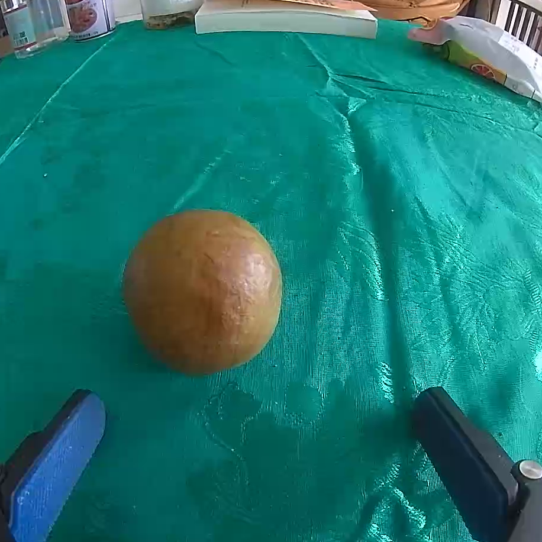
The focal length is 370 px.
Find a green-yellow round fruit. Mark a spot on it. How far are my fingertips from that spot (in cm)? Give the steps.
Where the fingertips would meet: at (260, 387), depth ≈ 12.9 cm
Green-yellow round fruit: at (200, 277), depth ≈ 9.0 cm
Forward = object depth − fingertip depth = 9.0 − 12.9 = -3.9 cm
Right of the fingertips ≈ -1.5 cm
Down from the fingertips ≈ -3.9 cm
Distance = √(forward² + right² + down²) = √((-3.9)² + (-1.5)² + (-3.9)²) = 5.7 cm
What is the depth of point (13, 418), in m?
0.105
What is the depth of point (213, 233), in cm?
9.4
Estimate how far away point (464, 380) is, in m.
0.112
